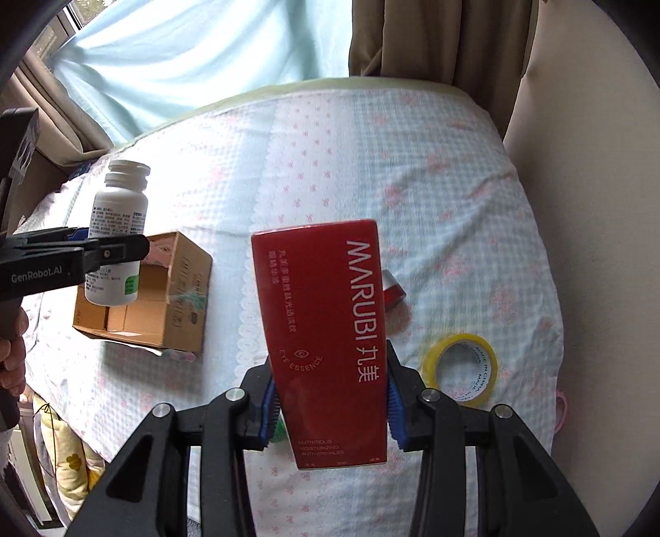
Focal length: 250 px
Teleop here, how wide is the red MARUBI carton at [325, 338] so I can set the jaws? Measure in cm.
Best guess: 4.1 centimetres.
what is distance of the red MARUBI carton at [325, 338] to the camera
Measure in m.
Maybe 0.083 metres.
